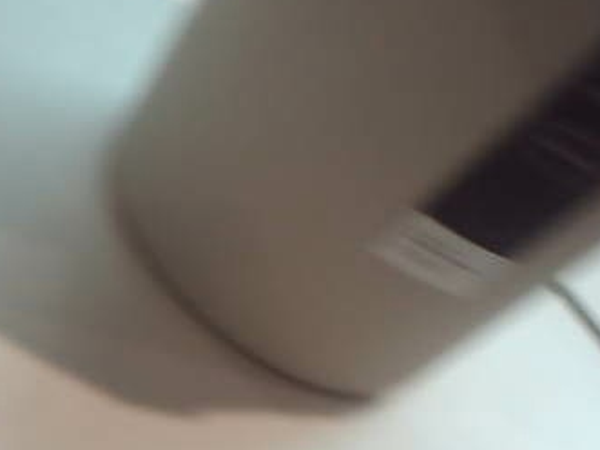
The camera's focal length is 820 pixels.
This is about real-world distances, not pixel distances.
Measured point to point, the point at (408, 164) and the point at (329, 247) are 43mm apart.
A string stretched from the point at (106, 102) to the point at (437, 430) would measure 221mm.
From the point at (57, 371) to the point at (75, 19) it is 241mm.
